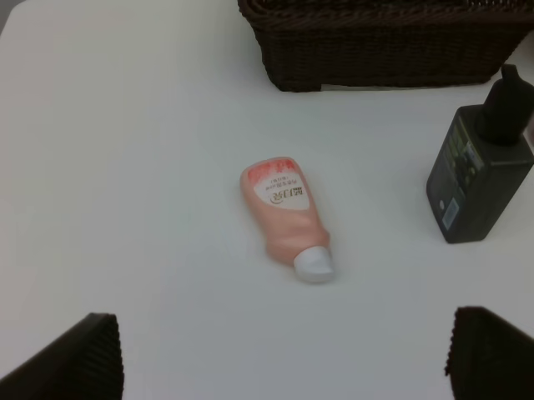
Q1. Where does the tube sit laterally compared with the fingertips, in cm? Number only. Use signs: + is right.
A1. 1.0

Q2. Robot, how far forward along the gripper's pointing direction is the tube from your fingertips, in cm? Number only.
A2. 26.2

